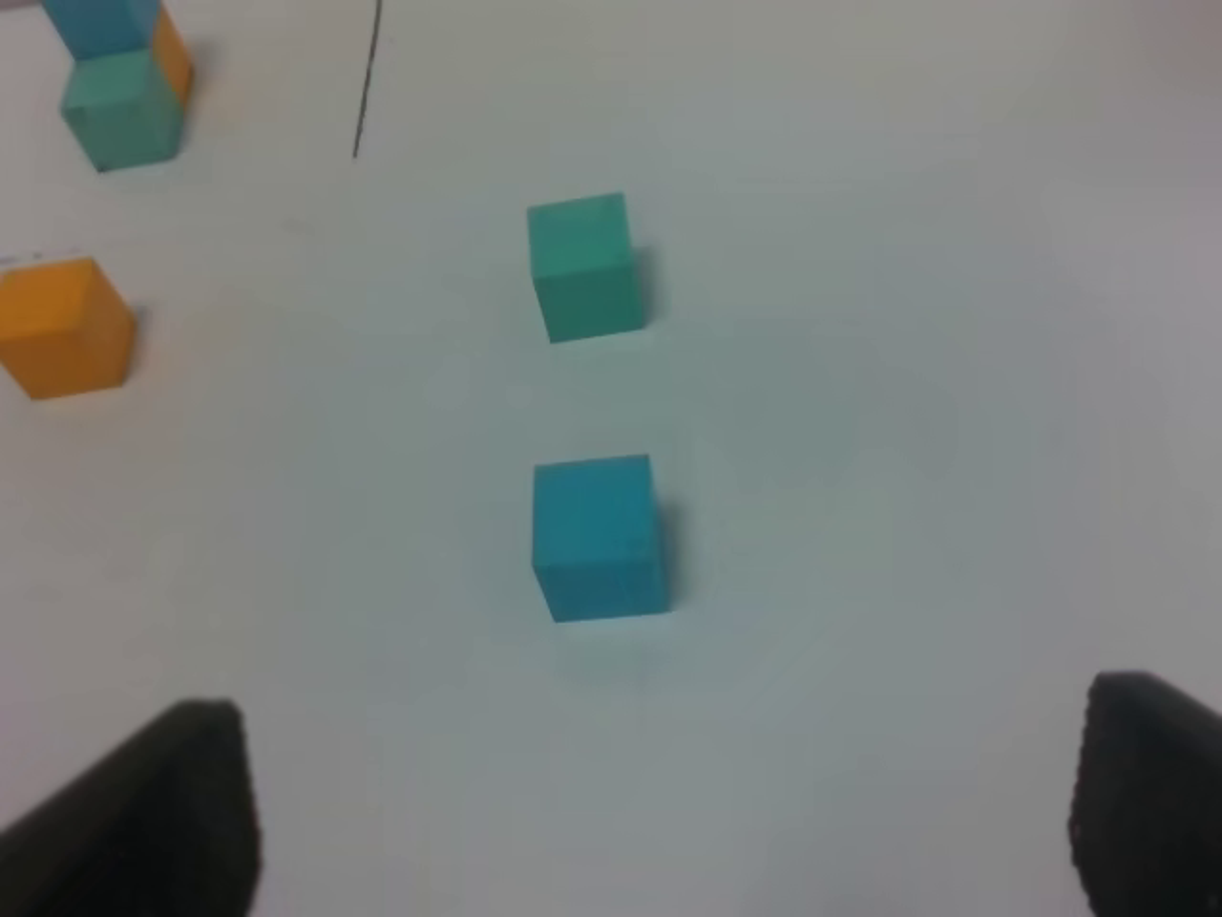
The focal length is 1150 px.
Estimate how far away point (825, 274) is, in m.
0.496
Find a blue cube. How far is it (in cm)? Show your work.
Position in the image: (602, 537)
Edge pixels: (588, 461), (604, 617)
Size in pixels = sqrt((604 - 588)^2 + (617 - 461)^2) = 157 px
True size ≈ 5.4 cm
Distance = focal length * true size / size in pixels = 1150 * 5.4 / 157 = 39.6 cm
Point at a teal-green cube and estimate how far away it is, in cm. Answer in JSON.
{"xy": [583, 264], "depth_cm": 45.5}
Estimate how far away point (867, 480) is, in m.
0.423
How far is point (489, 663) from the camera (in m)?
0.391
